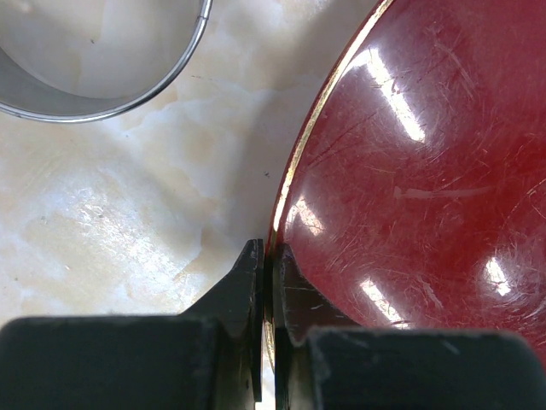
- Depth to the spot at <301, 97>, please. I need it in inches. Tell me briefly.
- Looks like 5.3 inches.
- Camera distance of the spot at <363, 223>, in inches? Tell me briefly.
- Roughly 6.0 inches.
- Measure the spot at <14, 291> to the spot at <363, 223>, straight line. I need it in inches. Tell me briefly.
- My estimate is 5.5 inches.
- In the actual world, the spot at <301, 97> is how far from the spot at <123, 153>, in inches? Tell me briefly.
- They're about 2.6 inches apart.
